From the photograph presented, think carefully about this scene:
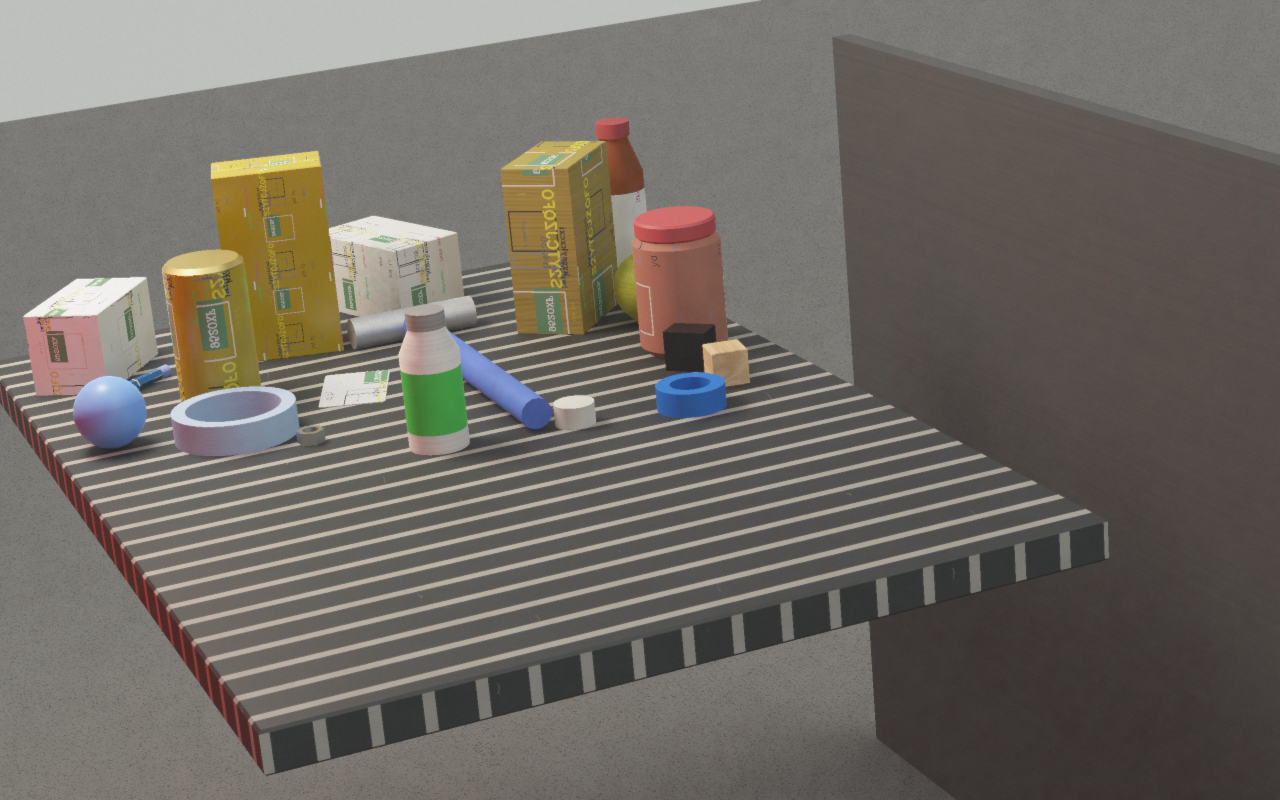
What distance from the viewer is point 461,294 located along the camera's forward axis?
2.365 meters

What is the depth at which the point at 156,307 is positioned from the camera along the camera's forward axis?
4.770 meters

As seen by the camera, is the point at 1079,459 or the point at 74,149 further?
the point at 74,149

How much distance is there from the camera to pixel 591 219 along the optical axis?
227.0 centimetres

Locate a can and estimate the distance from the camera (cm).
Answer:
(210,322), 210.9 cm

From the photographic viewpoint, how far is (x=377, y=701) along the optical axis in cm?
157.1

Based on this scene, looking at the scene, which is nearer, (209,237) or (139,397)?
(139,397)

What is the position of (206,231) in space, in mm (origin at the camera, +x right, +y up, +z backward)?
(-871, 338, -5291)

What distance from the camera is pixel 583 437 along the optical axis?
2001 millimetres

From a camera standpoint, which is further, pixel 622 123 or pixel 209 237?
pixel 209 237

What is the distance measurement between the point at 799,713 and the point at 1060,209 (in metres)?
0.845

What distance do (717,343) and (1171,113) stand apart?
3.655 metres

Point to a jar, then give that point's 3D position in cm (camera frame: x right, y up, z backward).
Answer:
[677, 273], at (3.0, 10.3, -214.1)

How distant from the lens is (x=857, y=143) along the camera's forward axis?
8.518ft

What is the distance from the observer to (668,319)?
7.071 ft

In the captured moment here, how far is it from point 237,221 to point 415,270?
0.176 meters

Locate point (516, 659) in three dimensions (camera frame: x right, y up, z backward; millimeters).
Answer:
(-76, -159, -1612)

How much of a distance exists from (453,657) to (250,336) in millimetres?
590

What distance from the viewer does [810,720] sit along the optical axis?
9.492ft
